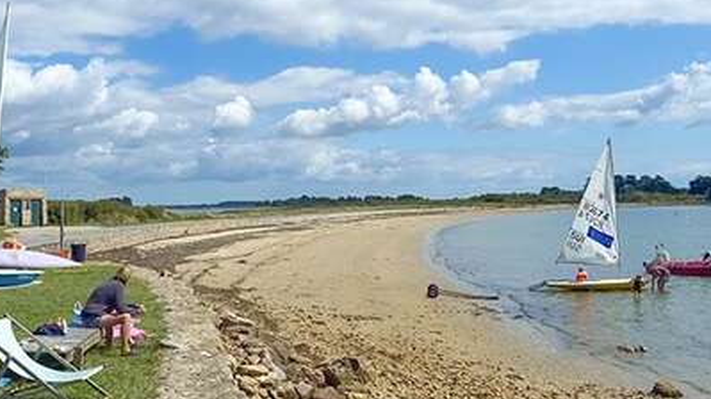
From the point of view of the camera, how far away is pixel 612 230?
3631 centimetres

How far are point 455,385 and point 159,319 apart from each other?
5.11 metres

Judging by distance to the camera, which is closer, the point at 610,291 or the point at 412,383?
the point at 412,383

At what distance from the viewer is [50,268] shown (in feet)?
86.7

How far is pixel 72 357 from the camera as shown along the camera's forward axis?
11.1 metres

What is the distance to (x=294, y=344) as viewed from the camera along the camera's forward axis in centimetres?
1825

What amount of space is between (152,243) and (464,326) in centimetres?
2763

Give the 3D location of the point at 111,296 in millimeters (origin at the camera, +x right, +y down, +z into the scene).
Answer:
(-3460, 1377, 13639)

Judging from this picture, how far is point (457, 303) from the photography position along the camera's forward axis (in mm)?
29166

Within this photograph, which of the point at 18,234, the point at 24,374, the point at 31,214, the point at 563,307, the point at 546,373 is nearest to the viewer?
the point at 24,374

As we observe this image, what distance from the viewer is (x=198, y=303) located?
19.9 meters

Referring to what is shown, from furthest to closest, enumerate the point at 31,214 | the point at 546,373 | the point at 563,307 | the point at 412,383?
1. the point at 31,214
2. the point at 563,307
3. the point at 546,373
4. the point at 412,383

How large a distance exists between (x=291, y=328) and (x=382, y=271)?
19.8m

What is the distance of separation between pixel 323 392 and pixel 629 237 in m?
70.6

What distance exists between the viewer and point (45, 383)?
9007 mm

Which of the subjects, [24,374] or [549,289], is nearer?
[24,374]

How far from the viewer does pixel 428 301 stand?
29218 millimetres

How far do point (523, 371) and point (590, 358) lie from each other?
8.31ft

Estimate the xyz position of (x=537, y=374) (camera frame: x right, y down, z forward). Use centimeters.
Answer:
(334, 323, 1781)

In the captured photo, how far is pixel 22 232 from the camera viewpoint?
163 ft

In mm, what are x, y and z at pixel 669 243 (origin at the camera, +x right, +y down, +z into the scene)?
(22649, 3156, 69984)

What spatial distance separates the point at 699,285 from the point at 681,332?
45.1ft

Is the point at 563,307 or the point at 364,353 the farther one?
the point at 563,307
